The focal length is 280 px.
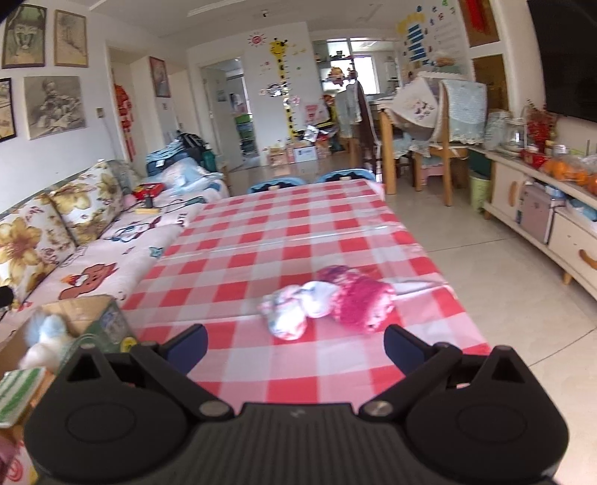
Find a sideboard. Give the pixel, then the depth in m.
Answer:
(502,188), 1.175 m

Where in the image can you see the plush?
[45, 340]

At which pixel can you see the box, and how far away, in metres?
(90, 306), 0.307 metres

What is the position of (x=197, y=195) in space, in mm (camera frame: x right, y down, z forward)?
(-553, -370, 1455)

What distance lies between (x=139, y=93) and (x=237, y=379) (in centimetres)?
319.5

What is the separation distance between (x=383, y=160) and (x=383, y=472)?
2.17 m

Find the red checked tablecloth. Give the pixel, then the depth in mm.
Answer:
(280, 239), 594 mm

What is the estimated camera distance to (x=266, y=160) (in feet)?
13.25

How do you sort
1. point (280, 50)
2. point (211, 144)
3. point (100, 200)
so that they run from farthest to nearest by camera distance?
point (211, 144)
point (280, 50)
point (100, 200)

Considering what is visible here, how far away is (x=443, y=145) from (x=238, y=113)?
4.27 m

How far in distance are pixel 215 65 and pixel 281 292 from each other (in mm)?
4792

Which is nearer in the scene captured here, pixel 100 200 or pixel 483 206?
pixel 100 200

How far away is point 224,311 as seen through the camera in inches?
15.97

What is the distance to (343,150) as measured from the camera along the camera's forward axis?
3.98 metres

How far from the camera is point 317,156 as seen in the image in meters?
3.80

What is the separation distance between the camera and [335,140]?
3888 millimetres

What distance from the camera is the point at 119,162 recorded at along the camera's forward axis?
5.362ft

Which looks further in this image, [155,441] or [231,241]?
[231,241]

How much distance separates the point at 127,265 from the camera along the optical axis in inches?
31.74

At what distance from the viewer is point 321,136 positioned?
148.47 inches

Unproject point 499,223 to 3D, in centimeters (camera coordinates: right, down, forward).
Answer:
(123.4, -23.6, 136.6)
